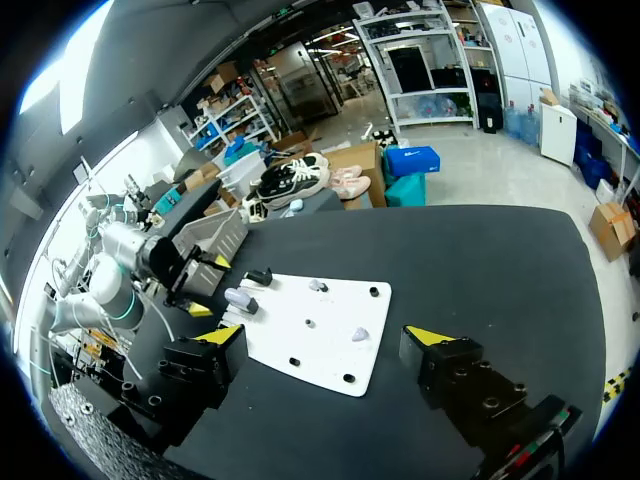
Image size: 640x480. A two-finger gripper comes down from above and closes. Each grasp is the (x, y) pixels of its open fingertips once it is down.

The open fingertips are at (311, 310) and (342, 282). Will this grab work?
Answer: No

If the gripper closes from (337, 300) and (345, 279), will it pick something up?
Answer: No

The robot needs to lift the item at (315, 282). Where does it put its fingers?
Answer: [[316, 299], [324, 279]]

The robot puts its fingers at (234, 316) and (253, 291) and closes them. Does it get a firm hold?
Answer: Yes

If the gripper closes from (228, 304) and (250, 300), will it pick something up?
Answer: No

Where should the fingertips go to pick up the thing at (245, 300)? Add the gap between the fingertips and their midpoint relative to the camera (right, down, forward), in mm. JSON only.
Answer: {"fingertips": [[239, 315], [250, 293]], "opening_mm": 45, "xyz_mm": [-138, 92, 343]}

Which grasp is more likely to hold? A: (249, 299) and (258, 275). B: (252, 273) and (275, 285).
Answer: B

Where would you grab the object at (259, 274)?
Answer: [[263, 292], [272, 270]]

